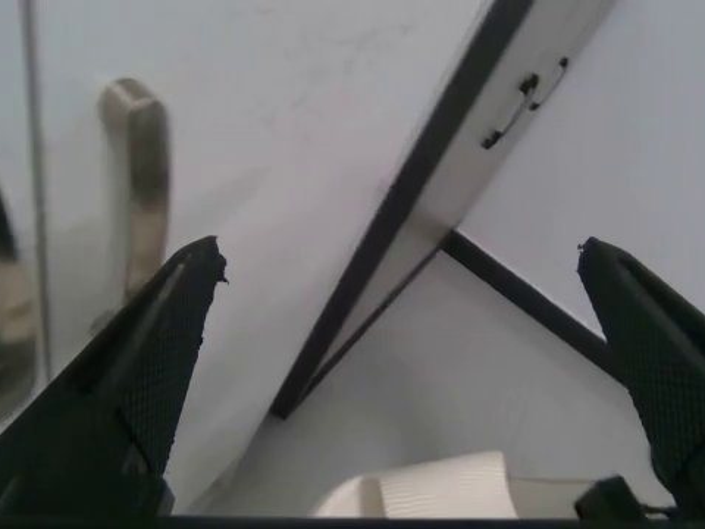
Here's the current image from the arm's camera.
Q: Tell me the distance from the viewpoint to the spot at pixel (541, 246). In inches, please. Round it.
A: 44
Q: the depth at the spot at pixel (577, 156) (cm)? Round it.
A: 100
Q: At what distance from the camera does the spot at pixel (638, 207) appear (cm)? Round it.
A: 104
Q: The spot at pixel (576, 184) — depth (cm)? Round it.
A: 104
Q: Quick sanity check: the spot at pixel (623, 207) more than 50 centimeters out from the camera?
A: Yes
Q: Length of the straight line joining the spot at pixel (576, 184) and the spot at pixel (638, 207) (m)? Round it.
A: 0.15
